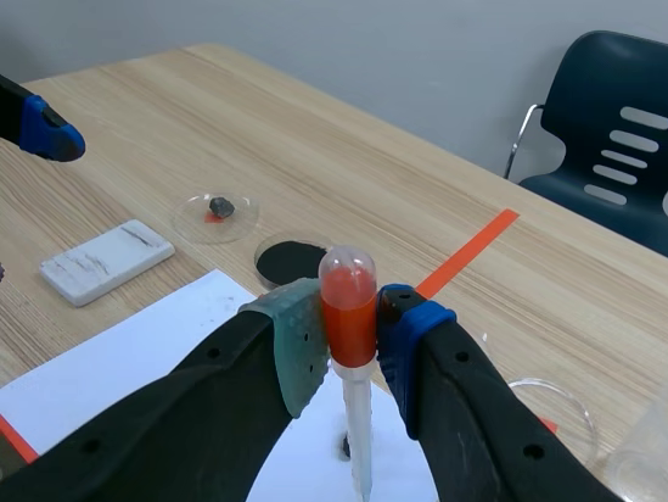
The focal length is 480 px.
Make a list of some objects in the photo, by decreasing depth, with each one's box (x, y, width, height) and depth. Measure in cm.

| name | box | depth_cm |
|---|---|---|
| red tape strip | [416, 210, 104, 89] | 53.7 |
| dark gray stone | [209, 196, 26, 23] | 52.2 |
| clear petri dish | [172, 193, 87, 51] | 52.2 |
| black powder dish | [254, 240, 72, 50] | 49.0 |
| white marble eraser block | [40, 219, 134, 88] | 43.4 |
| clear petri dish | [509, 378, 91, 92] | 40.3 |
| red tape strip | [0, 415, 38, 48] | 33.5 |

